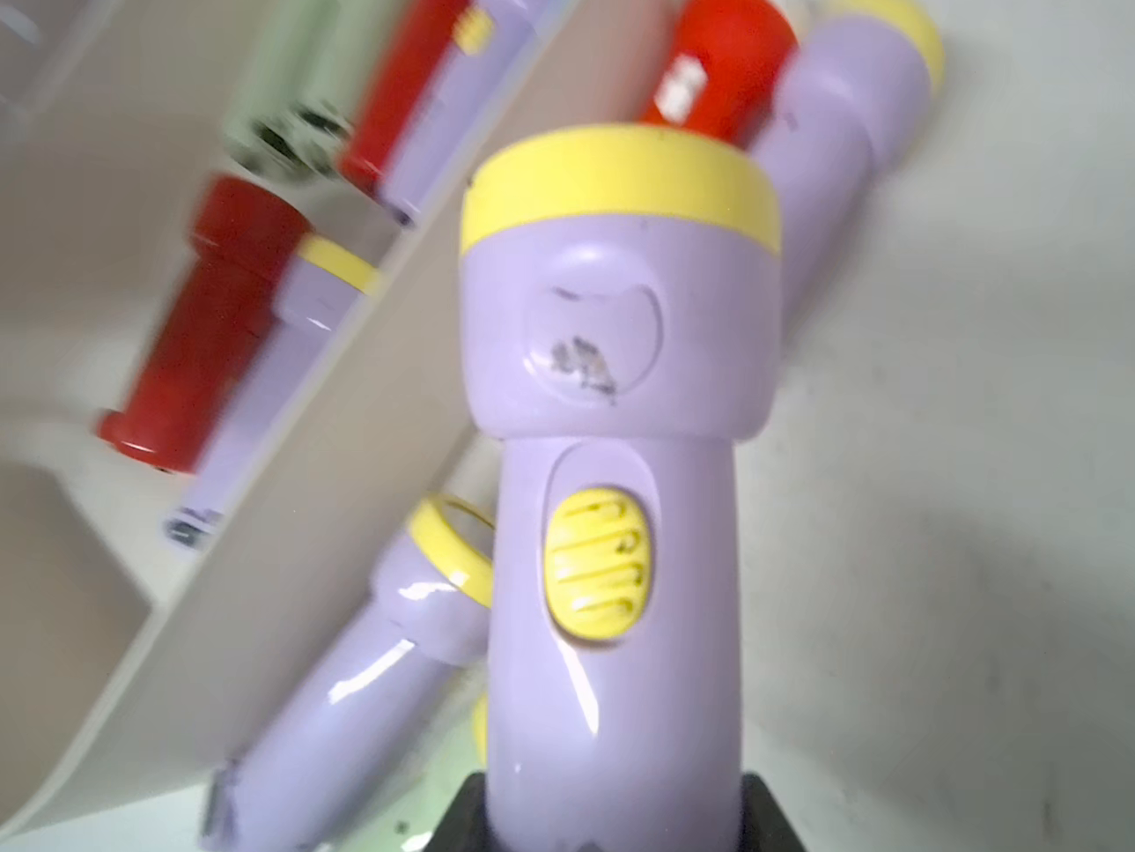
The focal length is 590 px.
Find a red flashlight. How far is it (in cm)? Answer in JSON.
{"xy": [245, 232], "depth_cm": 25.5}
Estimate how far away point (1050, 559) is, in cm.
16.0
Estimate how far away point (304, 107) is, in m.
0.265
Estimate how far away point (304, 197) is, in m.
0.307
